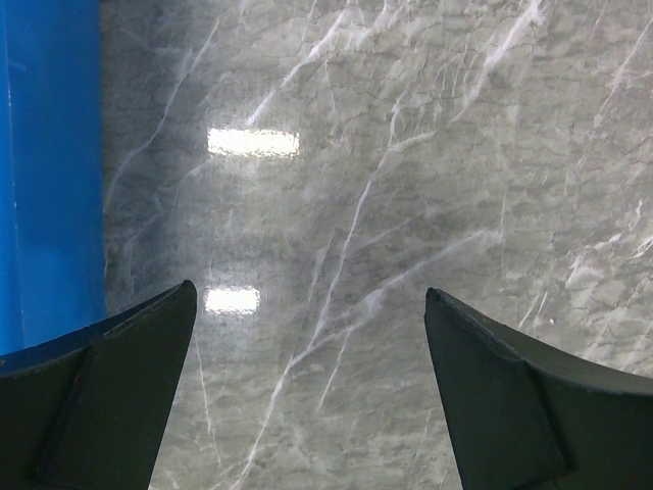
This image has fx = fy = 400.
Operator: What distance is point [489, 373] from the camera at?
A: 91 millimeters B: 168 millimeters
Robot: A
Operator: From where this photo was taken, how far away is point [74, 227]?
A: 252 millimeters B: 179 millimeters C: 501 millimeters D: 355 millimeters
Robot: B
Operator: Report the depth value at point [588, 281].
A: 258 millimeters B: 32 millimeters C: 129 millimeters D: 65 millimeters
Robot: A
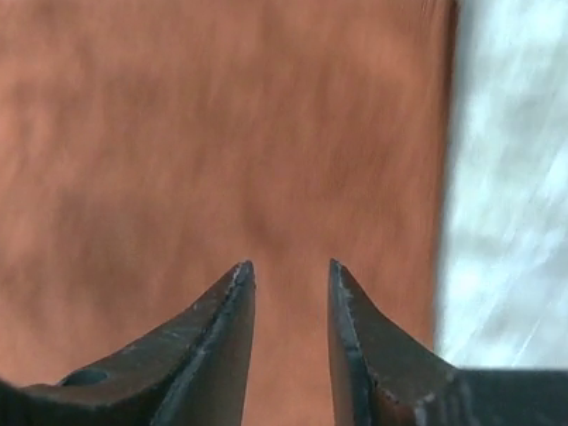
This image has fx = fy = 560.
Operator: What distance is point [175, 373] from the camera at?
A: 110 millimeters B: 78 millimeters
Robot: B
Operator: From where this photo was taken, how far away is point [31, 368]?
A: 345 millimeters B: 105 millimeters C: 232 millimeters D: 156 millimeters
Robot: A
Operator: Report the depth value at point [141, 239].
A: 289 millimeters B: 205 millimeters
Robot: A
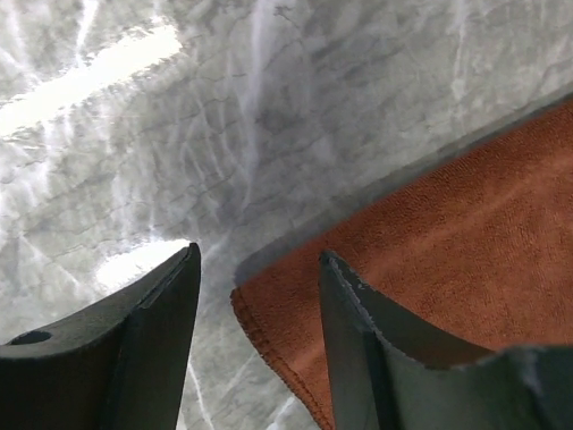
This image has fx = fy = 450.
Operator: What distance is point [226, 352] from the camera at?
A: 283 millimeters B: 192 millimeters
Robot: B
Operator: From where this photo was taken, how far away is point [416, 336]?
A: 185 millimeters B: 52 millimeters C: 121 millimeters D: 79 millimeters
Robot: D
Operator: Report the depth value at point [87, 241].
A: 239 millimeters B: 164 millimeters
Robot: B
